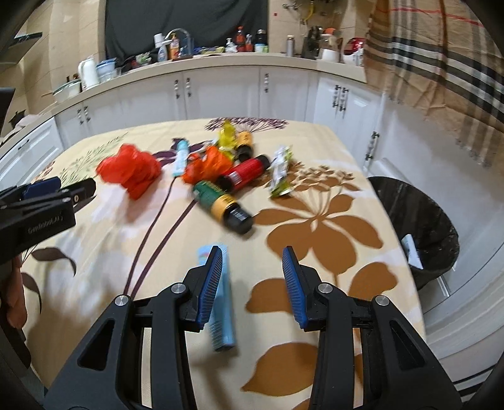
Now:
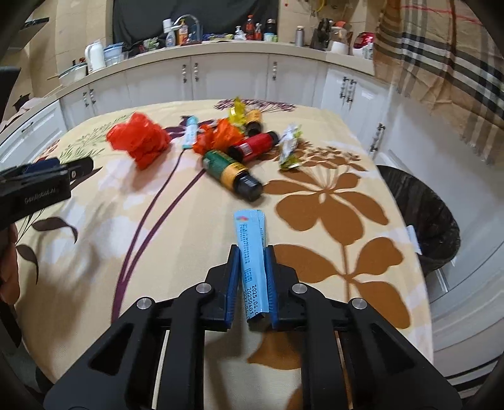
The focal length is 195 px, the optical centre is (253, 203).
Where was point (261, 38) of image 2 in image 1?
[252, 50]
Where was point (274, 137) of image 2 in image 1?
[264, 161]
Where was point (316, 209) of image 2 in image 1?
[308, 238]
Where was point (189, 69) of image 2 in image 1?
[182, 85]
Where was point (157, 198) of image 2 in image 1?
[150, 231]
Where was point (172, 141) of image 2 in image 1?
[163, 168]
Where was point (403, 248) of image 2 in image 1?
[397, 271]
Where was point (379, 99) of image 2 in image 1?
[372, 106]
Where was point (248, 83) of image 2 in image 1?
[240, 96]
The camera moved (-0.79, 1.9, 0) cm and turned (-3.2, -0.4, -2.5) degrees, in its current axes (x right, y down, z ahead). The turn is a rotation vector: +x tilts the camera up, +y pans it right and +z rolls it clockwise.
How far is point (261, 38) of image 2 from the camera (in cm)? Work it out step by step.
Same point in image 1: (252, 50)
Lens distortion: too large to triangulate
Estimated depth ~ 120.1 cm
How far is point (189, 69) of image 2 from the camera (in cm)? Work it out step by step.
Same point in image 1: (182, 85)
Lens distortion: too large to triangulate
Estimated depth ~ 88.3 cm
